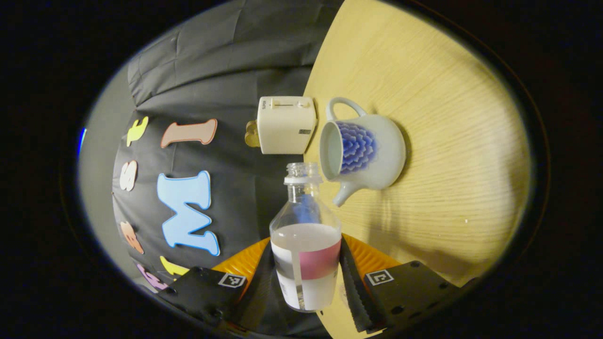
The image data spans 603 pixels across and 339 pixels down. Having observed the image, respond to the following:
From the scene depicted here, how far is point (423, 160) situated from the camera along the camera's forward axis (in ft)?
0.269

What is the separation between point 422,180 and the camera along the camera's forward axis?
0.084m

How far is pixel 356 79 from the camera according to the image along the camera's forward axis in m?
0.156

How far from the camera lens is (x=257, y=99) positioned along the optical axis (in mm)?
525

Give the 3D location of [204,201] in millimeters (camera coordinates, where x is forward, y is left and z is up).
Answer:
(450, 349, -119)

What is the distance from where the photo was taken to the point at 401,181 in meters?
0.107

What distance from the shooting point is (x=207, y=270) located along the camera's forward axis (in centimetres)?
6.1

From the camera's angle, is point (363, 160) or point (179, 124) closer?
point (363, 160)

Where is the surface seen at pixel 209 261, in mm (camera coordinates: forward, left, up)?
(403, 359, -391)

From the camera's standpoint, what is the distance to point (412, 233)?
3.40 inches

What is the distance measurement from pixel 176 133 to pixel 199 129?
0.431ft

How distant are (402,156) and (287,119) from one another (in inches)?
11.92

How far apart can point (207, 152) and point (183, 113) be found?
33.9cm

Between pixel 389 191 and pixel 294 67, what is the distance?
66.2 centimetres

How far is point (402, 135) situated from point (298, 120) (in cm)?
28.3

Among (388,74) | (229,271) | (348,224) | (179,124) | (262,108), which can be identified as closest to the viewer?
(229,271)

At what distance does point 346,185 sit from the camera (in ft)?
0.364

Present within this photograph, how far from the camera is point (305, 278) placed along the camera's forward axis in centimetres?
9.3

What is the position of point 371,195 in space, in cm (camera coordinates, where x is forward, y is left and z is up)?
(15.3, -7.8, -2.9)

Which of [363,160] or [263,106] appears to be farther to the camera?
[263,106]

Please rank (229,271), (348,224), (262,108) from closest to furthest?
(229,271), (348,224), (262,108)

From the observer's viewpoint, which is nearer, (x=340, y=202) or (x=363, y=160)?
(x=363, y=160)

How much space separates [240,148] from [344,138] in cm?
52.3
